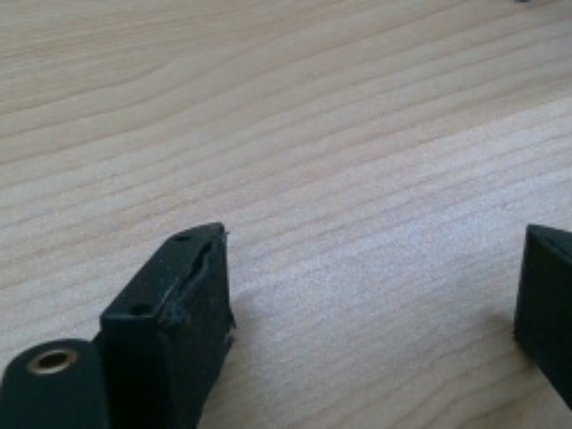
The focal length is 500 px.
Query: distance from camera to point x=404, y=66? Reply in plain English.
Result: Point x=404, y=66 appears at a camera distance of 14.7 centimetres.
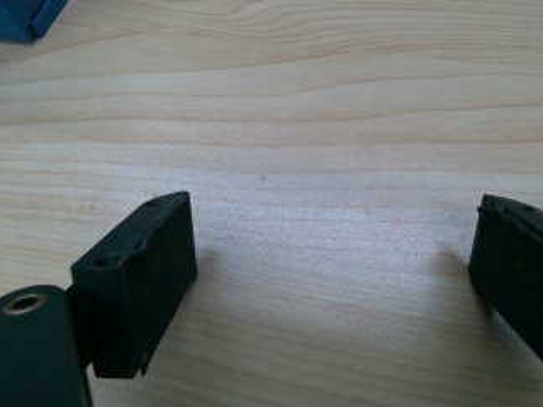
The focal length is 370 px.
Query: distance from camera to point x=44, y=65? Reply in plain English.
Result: Point x=44, y=65 appears at a camera distance of 14.5 centimetres.
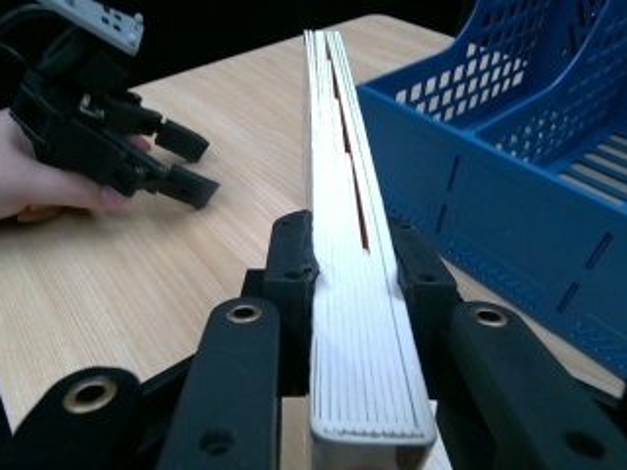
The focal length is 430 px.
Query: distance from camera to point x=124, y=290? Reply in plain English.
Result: Point x=124, y=290 appears at a camera distance of 27.1 centimetres.
